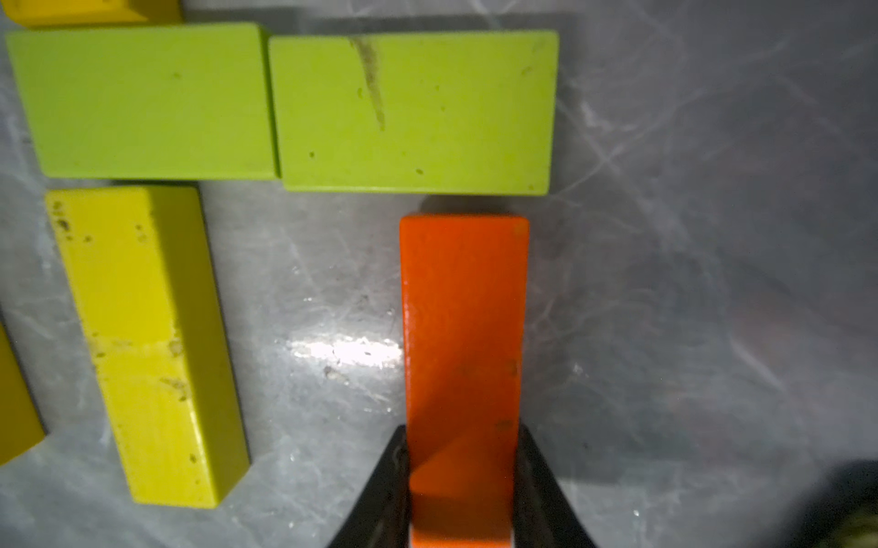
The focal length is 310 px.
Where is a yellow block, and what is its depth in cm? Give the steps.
Location: (129, 233)
Edge pixels: (119, 186), (180, 505)
Size in pixels = sqrt((180 - 119)**2 + (505 - 186)**2) = 325 px
Real size ~ 8.7 cm
Distance from the camera = focal length * real size / size in pixels = 310 * 8.7 / 325 = 8.3 cm
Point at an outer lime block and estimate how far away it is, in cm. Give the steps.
Location: (404, 113)
Edge pixels: (275, 112), (553, 112)
Size in pixels = 553 - 275 = 278 px
Real size ~ 5.9 cm
Distance from the camera = focal length * real size / size in pixels = 310 * 5.9 / 278 = 6.6 cm
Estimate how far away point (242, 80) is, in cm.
6.6
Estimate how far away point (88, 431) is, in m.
0.11
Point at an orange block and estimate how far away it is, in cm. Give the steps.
Location: (464, 309)
Edge pixels: (406, 381), (520, 381)
Size in pixels = 520 - 406 = 114 px
Real size ~ 2.7 cm
Distance from the camera = focal length * real size / size in pixels = 310 * 2.7 / 114 = 7.3 cm
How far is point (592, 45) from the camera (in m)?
0.07
